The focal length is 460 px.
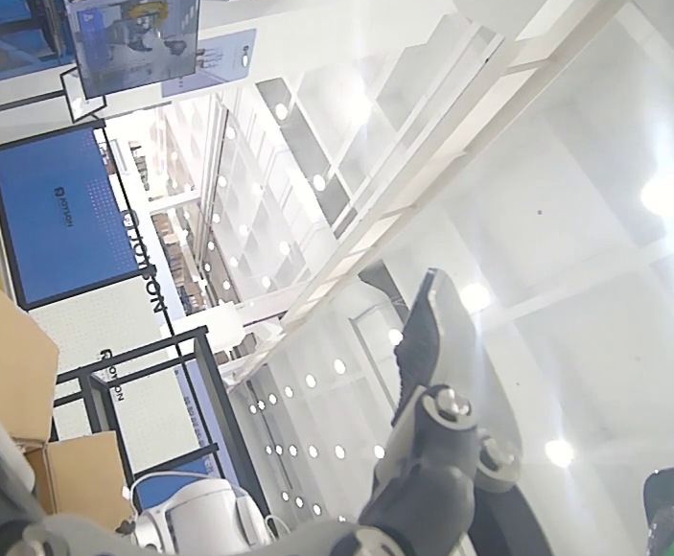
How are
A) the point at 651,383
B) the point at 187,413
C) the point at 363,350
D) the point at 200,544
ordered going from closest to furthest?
the point at 200,544
the point at 187,413
the point at 651,383
the point at 363,350

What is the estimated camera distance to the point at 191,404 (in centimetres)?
314.9

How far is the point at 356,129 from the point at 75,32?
3271mm

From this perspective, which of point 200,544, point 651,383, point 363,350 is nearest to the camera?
point 200,544

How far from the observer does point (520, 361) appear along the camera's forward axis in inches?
206.62

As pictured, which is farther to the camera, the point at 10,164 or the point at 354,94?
the point at 354,94

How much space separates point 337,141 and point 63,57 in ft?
10.071

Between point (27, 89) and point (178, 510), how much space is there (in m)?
3.540

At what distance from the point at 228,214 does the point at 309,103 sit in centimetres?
176.9

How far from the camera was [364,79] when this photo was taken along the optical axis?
15.617 ft

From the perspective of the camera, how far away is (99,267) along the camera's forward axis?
10.367 ft

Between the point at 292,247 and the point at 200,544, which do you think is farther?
the point at 292,247

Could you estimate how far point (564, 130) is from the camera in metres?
4.431

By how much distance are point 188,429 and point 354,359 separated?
10.975ft

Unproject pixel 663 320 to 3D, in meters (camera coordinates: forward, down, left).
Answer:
(4.304, 0.327, -2.523)

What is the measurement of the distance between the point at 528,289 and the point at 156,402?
11.985 feet

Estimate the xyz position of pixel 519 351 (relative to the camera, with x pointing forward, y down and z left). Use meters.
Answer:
(5.224, 0.722, -1.763)

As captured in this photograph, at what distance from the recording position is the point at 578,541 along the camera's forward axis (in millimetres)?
5039

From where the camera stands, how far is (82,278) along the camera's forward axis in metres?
3.095

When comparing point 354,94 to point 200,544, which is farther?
point 354,94

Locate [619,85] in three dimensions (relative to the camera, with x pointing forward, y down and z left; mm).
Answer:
(4051, -1484, -2149)

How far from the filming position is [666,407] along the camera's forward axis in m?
4.440

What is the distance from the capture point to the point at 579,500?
5044 millimetres
